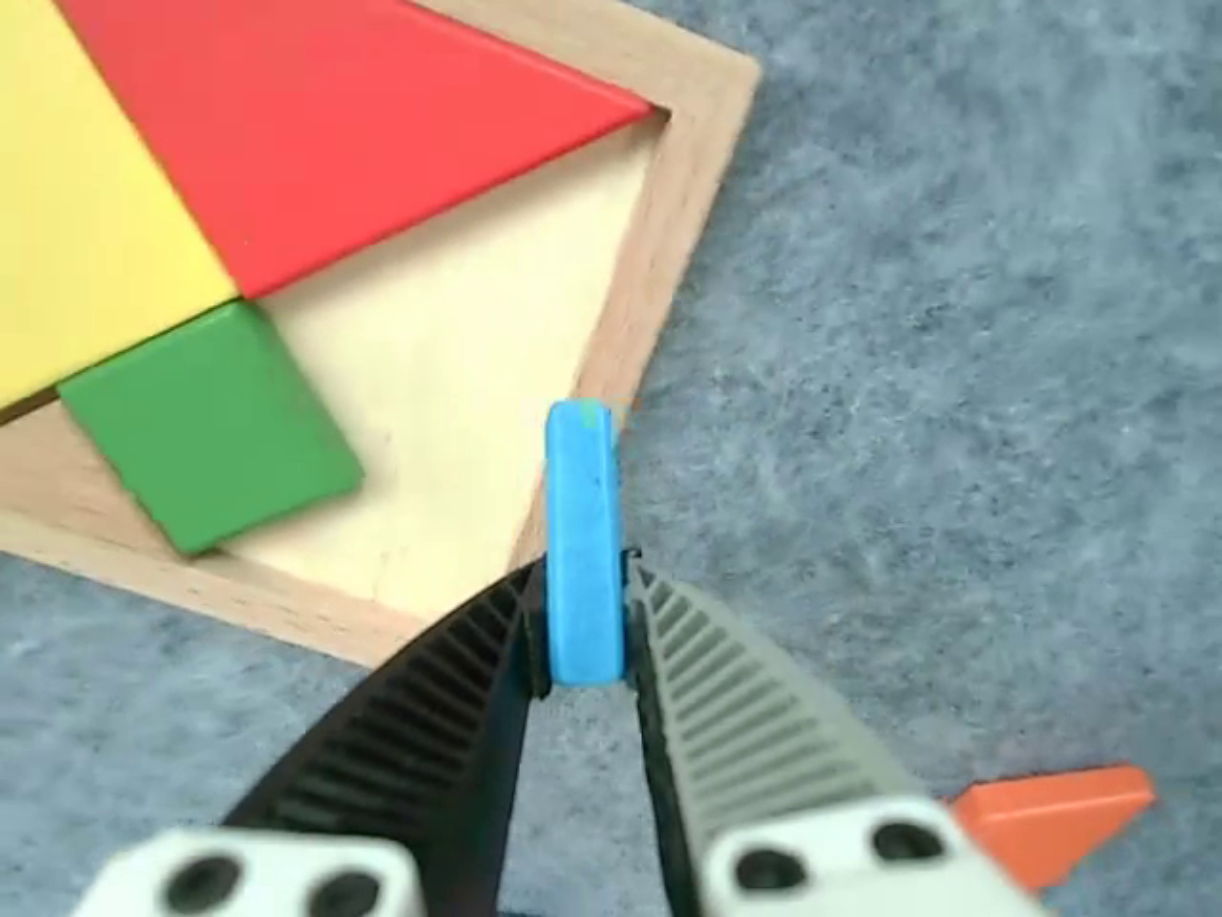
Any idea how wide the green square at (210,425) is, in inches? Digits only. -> 1.4
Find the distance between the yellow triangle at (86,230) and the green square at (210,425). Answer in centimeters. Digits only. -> 3.4
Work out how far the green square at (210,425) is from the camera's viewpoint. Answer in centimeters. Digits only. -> 14.2
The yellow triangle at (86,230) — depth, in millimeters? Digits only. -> 132
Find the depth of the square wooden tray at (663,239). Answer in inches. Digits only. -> 5.1
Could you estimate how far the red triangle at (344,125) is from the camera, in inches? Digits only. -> 4.9
